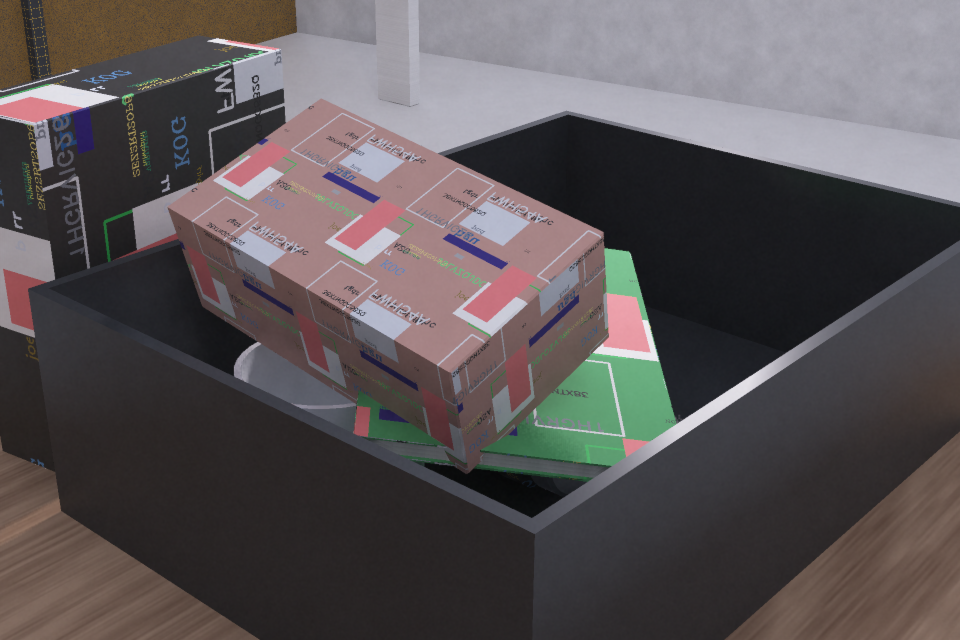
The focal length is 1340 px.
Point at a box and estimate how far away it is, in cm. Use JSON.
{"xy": [397, 275], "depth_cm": 55.1}
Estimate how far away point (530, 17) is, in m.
3.949
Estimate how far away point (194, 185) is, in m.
0.704
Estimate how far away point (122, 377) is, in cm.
58.0
